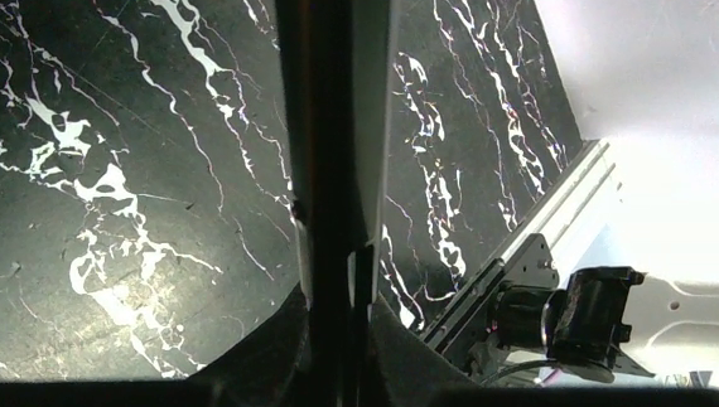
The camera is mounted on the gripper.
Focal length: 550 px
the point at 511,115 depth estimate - 22.3 inches
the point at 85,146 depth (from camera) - 11.9 inches
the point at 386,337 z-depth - 3.8 inches
